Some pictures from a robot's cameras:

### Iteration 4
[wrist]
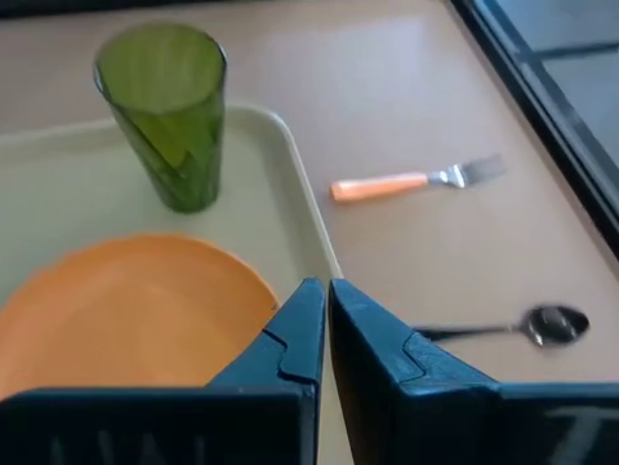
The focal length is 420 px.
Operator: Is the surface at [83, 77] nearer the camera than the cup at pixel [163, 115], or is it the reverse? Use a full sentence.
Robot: Between the surface at [83, 77] and the cup at pixel [163, 115], the lens is nearest to the cup at pixel [163, 115].

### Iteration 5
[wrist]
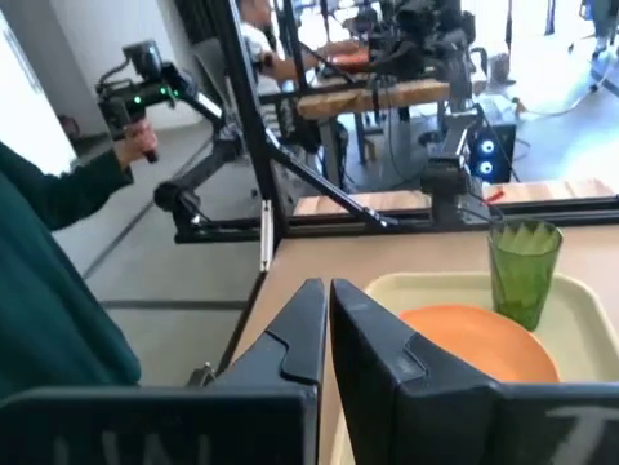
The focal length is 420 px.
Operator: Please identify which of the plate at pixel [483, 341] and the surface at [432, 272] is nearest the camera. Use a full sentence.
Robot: For the plate at pixel [483, 341] versus the surface at [432, 272], closer to the camera is the plate at pixel [483, 341].
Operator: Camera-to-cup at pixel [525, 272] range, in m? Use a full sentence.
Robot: The depth of the cup at pixel [525, 272] is 0.612m.
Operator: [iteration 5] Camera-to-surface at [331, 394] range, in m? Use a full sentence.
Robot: The range from the camera to the surface at [331, 394] is 0.654m.
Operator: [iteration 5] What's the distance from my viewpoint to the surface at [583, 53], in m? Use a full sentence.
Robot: The camera depth at the surface at [583, 53] is 4.300m.
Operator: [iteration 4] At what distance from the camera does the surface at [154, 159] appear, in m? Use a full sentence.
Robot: Measured from the camera, the surface at [154, 159] is 0.352m away.
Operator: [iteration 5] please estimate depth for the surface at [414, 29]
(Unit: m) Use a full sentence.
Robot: As far as I can tell, the surface at [414, 29] is 0.716m from the camera.
